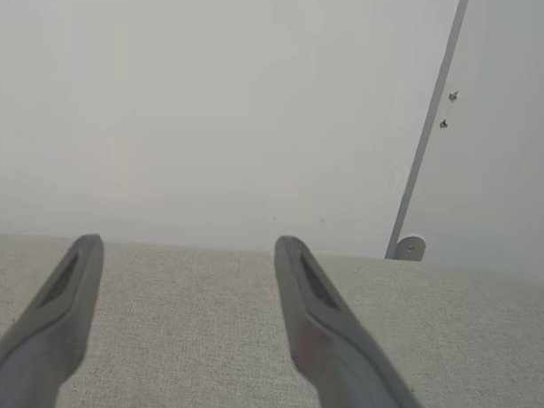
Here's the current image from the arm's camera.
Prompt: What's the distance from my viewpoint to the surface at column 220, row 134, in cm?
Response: 55.2cm or so.

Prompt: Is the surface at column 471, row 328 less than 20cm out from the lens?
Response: No

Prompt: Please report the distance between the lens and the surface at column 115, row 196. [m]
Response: The surface at column 115, row 196 sits about 0.581m away.

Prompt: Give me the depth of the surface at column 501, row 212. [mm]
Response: About 714mm from the camera.

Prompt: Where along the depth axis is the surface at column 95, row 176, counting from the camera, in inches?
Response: I'd say 22.2in.

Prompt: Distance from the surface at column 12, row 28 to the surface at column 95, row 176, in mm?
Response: Roughly 212mm in a straight line.

